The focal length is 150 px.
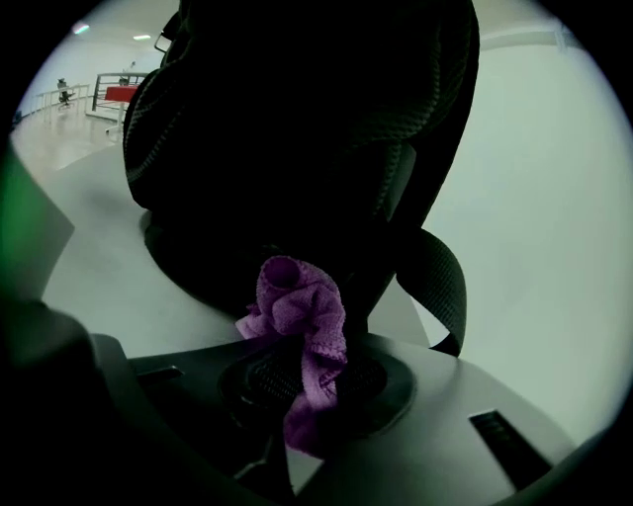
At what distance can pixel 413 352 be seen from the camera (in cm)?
6.1

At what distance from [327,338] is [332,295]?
0.027 m

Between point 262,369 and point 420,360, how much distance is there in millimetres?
76

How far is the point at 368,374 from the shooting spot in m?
0.063

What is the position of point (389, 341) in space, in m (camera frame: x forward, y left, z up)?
(0.075, -0.041, -0.051)

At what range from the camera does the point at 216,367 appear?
0.048 meters

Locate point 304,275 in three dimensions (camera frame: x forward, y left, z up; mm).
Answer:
(101, 10, -15)

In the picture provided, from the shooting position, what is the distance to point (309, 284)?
100 mm

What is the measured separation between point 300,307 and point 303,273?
2.3 cm

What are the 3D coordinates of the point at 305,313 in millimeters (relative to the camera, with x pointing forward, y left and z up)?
(95, 9, -40)

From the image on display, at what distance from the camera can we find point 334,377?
80mm

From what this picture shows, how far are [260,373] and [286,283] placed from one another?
58mm

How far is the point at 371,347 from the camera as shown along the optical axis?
0.071 m

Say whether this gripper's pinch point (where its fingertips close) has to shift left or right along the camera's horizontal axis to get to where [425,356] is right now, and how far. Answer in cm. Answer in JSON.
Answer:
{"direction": "right", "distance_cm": 6.0}

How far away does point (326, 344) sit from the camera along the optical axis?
7.9 centimetres

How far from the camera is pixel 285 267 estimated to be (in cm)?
10.2

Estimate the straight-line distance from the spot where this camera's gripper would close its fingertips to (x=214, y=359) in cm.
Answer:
6.9

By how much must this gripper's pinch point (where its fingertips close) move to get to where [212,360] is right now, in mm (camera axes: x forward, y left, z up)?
(-55, 43, 3)

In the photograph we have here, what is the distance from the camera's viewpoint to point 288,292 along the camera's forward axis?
0.098 meters

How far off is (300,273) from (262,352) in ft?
0.176

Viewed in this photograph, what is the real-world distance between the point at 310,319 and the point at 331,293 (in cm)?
2.3
